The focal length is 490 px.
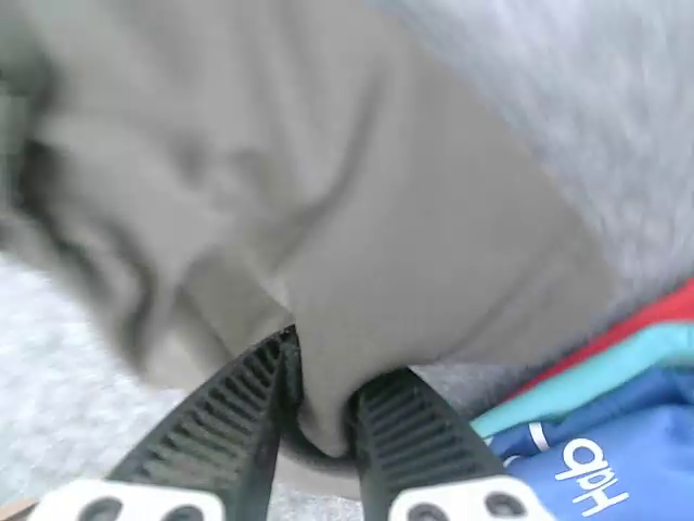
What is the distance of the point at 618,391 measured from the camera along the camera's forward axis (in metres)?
0.200

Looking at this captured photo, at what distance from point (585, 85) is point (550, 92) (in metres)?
0.012

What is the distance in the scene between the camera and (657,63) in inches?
6.84

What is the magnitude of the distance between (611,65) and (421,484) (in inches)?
6.37

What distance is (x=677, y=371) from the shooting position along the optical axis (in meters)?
0.193

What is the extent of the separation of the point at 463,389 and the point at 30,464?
0.215 metres

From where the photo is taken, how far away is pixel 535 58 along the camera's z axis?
0.567ft

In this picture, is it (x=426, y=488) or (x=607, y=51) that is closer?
(x=426, y=488)

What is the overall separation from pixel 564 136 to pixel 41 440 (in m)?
0.268

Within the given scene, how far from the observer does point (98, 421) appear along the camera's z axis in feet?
0.762

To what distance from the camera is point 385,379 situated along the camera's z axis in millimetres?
111

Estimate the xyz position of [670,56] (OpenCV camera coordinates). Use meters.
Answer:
(0.116, -0.070, 0.173)

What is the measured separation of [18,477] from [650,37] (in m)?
0.338

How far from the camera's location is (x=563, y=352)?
202mm

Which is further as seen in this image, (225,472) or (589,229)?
(589,229)

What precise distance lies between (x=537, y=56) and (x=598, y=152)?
4.4cm

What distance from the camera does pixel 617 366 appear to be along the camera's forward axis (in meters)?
0.198

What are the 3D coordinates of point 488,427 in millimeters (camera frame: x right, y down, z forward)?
(64, 75, 218)

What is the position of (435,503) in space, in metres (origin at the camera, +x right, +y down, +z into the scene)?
(0.014, 0.037, 0.074)

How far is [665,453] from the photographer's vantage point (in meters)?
0.187

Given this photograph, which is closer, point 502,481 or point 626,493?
point 502,481
